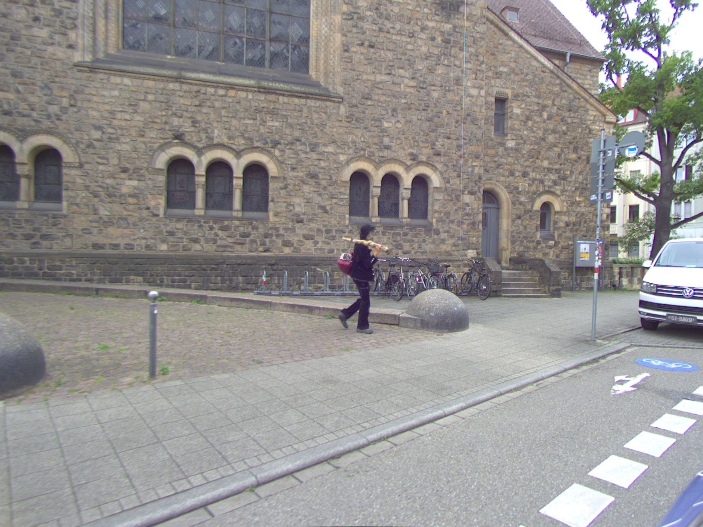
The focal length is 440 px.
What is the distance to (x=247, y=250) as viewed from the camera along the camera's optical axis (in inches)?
503

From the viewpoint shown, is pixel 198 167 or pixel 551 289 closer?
pixel 198 167

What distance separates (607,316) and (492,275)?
12.6 ft

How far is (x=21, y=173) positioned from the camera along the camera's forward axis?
11323 mm

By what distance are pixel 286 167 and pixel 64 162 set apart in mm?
5736

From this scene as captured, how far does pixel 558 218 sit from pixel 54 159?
1678 cm

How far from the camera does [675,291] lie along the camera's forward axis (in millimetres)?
8103

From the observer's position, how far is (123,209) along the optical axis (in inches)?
469

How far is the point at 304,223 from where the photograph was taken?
43.2 feet

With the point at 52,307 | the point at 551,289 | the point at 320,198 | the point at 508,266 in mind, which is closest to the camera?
the point at 52,307

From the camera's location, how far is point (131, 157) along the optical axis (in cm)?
1193

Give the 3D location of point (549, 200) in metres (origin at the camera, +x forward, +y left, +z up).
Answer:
(16.69, -7.67, 2.36)

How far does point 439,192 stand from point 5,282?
11627mm

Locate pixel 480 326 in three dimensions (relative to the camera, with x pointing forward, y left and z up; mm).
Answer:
(8703, -2588, -1210)

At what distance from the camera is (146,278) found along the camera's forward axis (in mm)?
12001

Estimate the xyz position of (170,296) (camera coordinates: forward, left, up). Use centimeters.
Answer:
(962, 395, -70)

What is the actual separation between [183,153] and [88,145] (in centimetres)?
235

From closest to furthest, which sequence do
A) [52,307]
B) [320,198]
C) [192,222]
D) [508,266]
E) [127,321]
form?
[127,321] → [52,307] → [192,222] → [320,198] → [508,266]

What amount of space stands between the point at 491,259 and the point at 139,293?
1006 cm

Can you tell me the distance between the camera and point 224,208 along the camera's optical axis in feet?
42.5

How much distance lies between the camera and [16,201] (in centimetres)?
1132

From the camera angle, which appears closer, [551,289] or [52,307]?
[52,307]

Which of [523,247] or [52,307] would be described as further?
[523,247]
